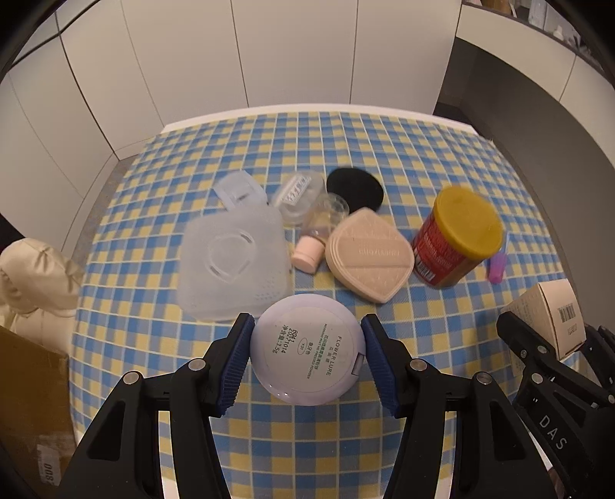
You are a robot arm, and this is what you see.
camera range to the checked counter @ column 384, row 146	10.1 inches
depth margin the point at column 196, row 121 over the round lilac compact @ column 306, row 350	7.9 inches
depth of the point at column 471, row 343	5.9 inches
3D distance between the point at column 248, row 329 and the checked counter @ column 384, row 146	10.2 inches
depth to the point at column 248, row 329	4.3 inches
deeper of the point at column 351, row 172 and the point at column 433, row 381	the point at column 351, row 172
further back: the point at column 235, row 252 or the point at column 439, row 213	the point at column 235, row 252
